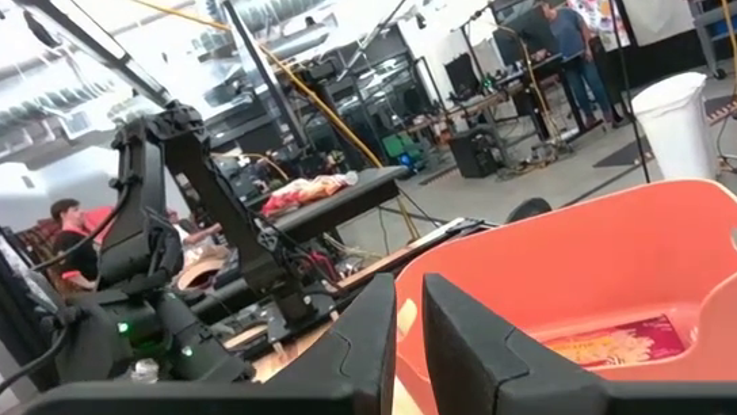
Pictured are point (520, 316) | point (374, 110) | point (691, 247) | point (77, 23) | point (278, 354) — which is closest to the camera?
point (691, 247)

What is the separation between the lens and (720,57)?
3.245m

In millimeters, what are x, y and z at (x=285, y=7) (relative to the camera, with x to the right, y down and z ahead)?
(-836, -2008, 4422)

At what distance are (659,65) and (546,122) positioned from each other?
975 mm

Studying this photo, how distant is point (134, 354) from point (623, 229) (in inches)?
18.11

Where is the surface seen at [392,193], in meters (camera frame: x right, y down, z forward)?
(0.059, -0.035, 1.094)

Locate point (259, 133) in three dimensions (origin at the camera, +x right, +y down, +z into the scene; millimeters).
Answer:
(-1158, -784, 4682)

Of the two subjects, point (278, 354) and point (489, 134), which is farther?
point (489, 134)

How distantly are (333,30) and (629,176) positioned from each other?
3.362 m

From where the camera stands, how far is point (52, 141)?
410.9 centimetres

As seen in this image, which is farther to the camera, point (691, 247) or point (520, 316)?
point (520, 316)

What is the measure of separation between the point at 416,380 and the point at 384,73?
491.5 cm

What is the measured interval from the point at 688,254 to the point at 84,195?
4.838 meters

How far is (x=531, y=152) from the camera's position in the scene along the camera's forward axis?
12.743ft

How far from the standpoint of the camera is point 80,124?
4.171m

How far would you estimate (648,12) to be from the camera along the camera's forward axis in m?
3.525

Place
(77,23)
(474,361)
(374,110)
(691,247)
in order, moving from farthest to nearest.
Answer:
(374,110), (77,23), (691,247), (474,361)

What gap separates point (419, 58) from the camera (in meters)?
4.983

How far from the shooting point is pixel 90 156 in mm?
4242

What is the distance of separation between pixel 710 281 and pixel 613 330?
8.9 centimetres

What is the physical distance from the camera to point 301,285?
29.74 inches

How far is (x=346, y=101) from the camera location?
16.329 feet

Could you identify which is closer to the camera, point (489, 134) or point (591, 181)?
point (591, 181)
